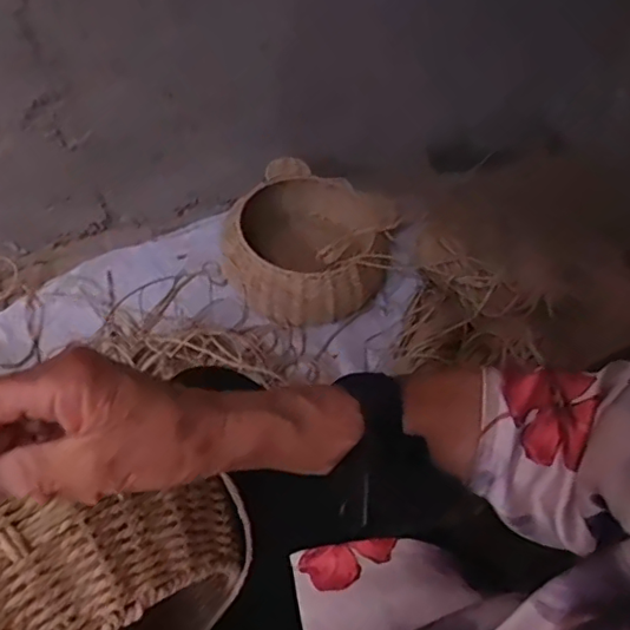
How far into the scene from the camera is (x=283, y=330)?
1.272m

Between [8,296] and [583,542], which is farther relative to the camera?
[8,296]

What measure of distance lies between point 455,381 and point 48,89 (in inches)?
40.29

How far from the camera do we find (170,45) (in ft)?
3.919

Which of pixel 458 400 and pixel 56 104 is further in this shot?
pixel 56 104

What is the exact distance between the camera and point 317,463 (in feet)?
1.133

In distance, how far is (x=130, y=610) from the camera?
1.175ft

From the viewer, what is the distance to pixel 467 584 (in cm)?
47.3

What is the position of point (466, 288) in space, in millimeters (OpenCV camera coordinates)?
(265, -46, 1152)

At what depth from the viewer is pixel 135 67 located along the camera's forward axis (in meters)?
1.200

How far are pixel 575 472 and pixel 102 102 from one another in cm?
110.9

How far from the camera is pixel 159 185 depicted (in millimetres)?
1403

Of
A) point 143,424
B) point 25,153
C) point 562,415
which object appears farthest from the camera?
point 25,153

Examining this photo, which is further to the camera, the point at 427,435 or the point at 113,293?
the point at 113,293

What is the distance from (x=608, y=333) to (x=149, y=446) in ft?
3.370

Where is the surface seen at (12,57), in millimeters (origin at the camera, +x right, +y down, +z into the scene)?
(-488, -416, 1064)

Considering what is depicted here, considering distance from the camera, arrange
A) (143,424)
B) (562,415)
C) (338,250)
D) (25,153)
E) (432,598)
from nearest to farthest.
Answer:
(143,424) → (562,415) → (432,598) → (25,153) → (338,250)

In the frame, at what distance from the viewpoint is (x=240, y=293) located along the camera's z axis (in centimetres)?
128.2

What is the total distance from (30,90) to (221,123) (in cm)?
37.8

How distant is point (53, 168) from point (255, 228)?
0.440 m

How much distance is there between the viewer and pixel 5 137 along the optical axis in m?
1.166

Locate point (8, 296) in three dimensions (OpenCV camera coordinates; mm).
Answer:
(-589, -35, 1270)

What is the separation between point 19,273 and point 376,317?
703mm
